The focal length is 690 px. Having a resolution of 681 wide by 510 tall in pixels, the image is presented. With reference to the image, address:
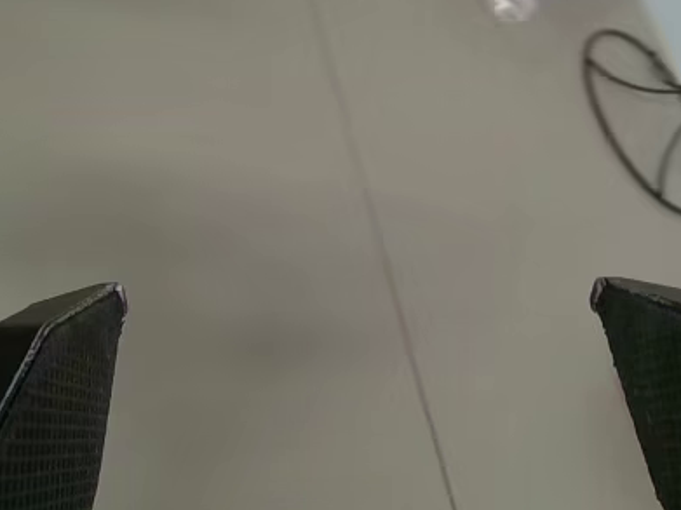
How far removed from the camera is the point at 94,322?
85 mm

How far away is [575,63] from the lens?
0.554 meters

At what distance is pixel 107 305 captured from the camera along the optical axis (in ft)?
0.299

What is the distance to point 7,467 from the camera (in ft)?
0.195

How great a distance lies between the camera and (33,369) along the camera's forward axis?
66mm

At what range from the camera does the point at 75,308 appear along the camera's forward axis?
3.16 inches

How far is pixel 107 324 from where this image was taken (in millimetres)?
91

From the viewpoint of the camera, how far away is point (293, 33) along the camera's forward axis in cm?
35.2

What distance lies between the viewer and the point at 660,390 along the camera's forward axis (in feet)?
0.292
